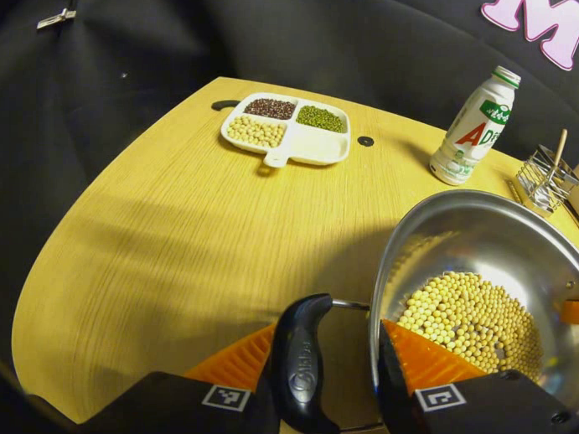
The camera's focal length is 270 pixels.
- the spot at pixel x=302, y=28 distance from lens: 39.6 centimeters.
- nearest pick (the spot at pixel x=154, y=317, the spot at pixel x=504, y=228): The spot at pixel x=154, y=317.
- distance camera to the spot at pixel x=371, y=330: 10.8 centimeters.
